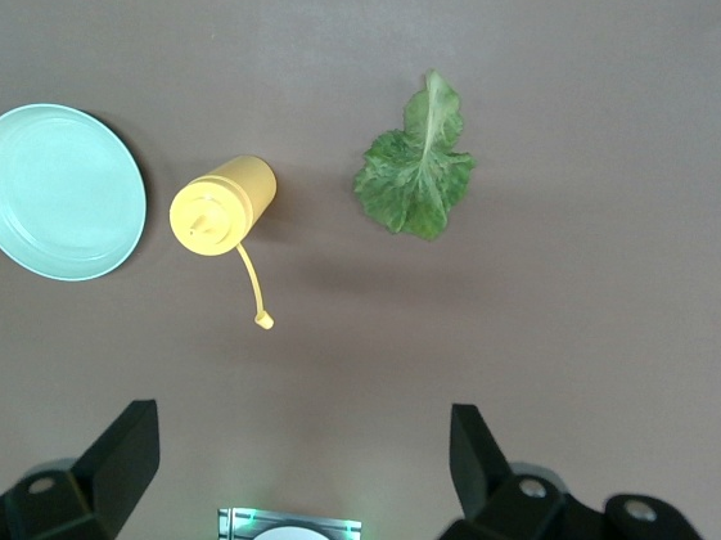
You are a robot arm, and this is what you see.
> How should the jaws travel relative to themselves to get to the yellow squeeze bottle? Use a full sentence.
Your fingertips get to the yellow squeeze bottle if you move the hand 8.1 cm left, 5.6 cm up and 23.6 cm forward.
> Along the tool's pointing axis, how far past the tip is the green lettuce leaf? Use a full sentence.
Ignoring sideways offset, the green lettuce leaf is ahead of the fingertips along the gripper's axis by 37.2 cm.
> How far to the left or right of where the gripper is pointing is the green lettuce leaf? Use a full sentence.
The left/right displacement of the green lettuce leaf relative to the tool tip is 9.3 cm right.
